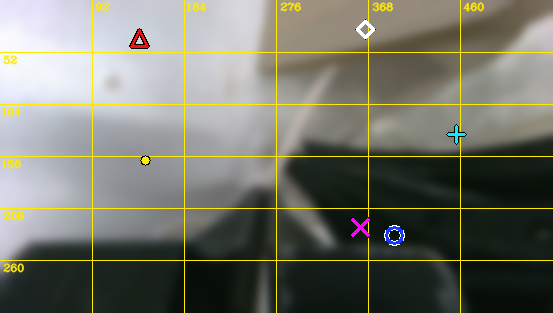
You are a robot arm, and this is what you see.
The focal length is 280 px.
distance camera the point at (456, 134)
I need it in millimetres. about 125 mm
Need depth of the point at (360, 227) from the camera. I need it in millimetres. about 133 mm
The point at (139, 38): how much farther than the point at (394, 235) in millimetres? about 20 mm
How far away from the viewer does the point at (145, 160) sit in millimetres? about 147 mm
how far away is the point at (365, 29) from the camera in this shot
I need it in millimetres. about 110 mm
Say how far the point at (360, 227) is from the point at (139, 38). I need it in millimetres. about 141 mm
